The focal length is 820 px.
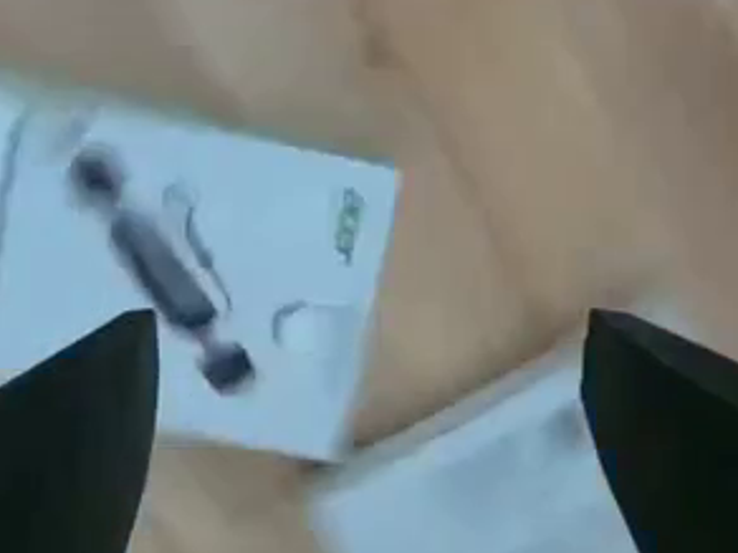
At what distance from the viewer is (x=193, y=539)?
0.817 ft

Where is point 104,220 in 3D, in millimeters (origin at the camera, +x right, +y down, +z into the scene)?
(-71, -15, 215)

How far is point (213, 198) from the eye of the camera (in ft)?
0.713

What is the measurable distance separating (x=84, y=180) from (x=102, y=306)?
0.034 meters

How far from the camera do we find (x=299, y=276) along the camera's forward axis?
22.3 centimetres

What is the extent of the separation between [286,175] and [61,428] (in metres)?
0.153

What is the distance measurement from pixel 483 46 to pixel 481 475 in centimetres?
12.3

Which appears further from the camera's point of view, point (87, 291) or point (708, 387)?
point (87, 291)

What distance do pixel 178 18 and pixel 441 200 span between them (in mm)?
92

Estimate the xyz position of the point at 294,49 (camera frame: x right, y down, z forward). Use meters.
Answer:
(-0.021, -0.065, 0.230)

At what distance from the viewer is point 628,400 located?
0.322ft

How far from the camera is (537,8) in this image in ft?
0.777

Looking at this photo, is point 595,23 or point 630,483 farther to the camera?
point 595,23

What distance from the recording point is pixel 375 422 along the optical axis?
0.251 metres

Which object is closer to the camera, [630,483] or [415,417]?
[630,483]

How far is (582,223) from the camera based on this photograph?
249 mm

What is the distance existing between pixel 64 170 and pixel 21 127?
0.016 meters

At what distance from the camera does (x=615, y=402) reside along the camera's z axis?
0.331ft

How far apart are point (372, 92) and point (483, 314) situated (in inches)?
2.90

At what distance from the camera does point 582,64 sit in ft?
0.791

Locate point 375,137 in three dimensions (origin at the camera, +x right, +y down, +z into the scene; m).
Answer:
(0.002, -0.040, 0.237)
